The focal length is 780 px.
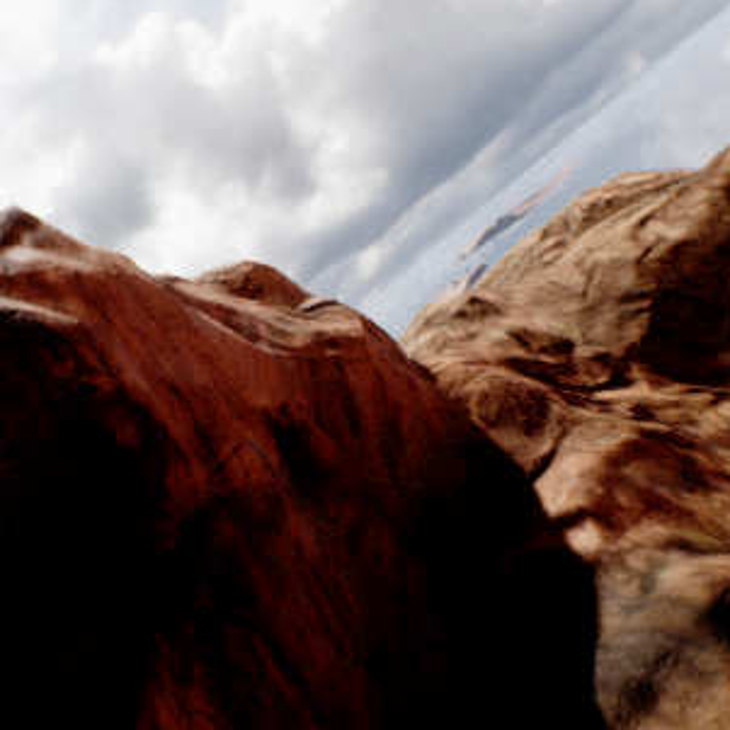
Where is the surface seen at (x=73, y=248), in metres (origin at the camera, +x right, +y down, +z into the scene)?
(-2.98, -1.18, 7.60)

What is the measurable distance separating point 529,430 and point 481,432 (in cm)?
62

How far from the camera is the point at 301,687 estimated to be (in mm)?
5693

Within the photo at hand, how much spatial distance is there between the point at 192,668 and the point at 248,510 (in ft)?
5.51

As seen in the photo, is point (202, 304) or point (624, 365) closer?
point (202, 304)

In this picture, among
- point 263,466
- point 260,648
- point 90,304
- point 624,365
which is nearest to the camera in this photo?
point 260,648

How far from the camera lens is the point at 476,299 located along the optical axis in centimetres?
1580

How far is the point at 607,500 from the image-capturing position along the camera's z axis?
8269 mm

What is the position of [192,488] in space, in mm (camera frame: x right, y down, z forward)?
(-1433, 1022, 6194)

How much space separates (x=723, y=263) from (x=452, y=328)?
4.63 meters

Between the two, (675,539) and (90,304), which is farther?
(675,539)

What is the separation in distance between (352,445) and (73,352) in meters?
3.93

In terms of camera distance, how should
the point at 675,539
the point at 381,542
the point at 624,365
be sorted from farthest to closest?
the point at 624,365 → the point at 381,542 → the point at 675,539

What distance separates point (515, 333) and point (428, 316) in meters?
3.27

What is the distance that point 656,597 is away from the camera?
21.6ft

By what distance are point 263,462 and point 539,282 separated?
10.0 metres

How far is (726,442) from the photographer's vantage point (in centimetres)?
982

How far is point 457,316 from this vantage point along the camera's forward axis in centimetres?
1567

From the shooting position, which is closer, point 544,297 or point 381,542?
point 381,542

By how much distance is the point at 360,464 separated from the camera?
28.9ft

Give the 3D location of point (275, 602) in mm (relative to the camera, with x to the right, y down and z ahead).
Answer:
(-713, 1842, 5872)

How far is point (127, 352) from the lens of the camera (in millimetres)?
6320

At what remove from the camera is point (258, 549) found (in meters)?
6.31
